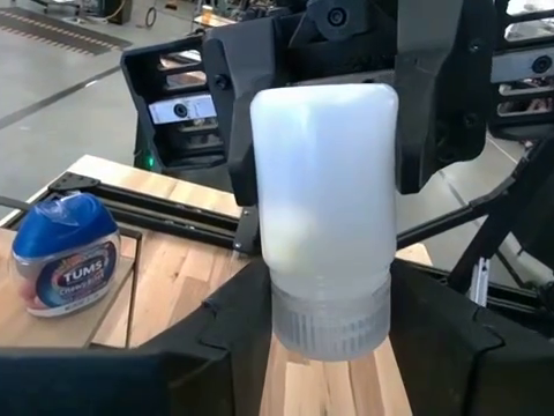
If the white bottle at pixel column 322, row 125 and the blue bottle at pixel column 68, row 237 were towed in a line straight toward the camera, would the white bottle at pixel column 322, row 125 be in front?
Yes
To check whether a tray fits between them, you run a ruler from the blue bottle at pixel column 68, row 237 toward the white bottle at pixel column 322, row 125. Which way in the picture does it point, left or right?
Right
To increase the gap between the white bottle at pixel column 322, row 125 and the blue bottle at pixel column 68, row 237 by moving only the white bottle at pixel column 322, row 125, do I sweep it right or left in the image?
Right
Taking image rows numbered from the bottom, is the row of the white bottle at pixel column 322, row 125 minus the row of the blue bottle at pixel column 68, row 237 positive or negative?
Positive
